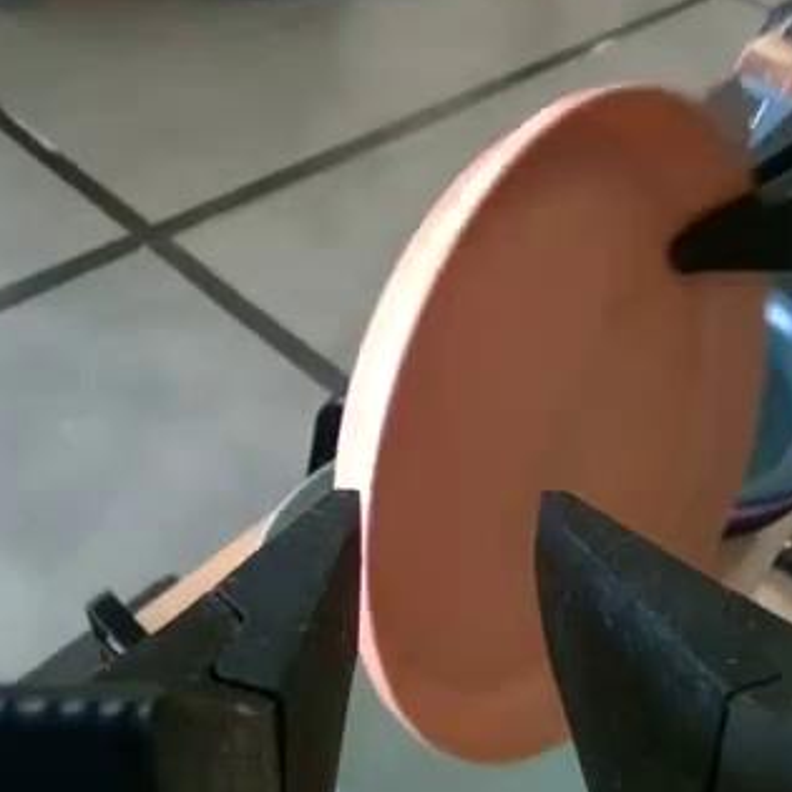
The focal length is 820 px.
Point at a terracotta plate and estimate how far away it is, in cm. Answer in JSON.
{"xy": [561, 363], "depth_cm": 24.5}
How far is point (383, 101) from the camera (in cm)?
290.2
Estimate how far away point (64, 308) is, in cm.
192.2
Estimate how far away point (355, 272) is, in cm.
219.0
